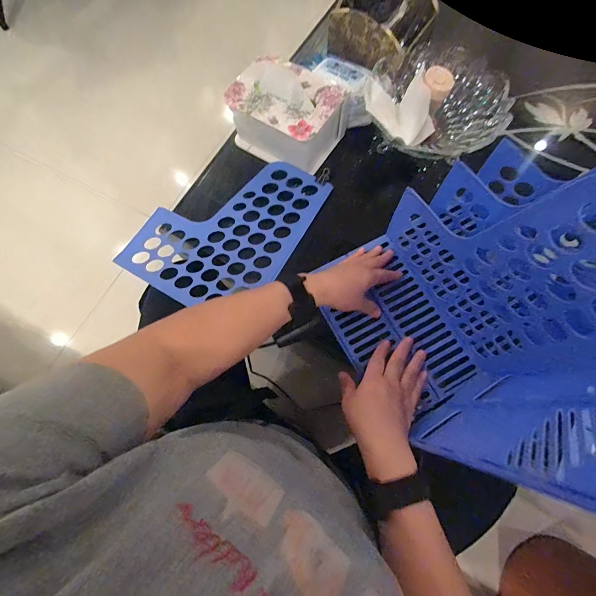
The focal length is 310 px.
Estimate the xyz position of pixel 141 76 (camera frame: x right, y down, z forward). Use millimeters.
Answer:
(-795, -1123, 1581)

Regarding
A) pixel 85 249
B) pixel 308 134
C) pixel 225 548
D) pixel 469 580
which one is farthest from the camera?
pixel 85 249

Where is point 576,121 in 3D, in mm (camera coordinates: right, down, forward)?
(500, -316, 559)

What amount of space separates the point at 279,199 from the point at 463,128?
1.062 feet

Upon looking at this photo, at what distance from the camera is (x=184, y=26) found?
1497 mm

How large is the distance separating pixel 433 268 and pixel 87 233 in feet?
6.045

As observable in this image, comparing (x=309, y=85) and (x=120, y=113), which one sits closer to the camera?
(x=309, y=85)

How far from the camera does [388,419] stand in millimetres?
364

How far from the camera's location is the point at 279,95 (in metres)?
0.491

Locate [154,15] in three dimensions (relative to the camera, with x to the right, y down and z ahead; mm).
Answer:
(-661, -1297, 1433)

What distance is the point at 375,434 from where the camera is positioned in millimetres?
354

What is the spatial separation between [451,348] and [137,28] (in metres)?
1.922

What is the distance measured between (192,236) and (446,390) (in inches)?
17.83

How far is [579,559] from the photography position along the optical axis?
606 mm

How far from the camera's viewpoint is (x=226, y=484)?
208 mm

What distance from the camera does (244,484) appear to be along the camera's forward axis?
216mm

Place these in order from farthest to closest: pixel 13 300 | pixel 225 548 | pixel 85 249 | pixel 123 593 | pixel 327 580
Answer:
1. pixel 85 249
2. pixel 13 300
3. pixel 327 580
4. pixel 225 548
5. pixel 123 593

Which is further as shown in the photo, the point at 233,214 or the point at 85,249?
the point at 85,249

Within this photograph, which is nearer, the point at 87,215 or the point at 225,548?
the point at 225,548

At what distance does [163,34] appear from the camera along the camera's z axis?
4.895 ft

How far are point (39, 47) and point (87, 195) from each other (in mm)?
634

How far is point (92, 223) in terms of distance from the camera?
1.736 metres

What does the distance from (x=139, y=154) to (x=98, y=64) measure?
0.443 m
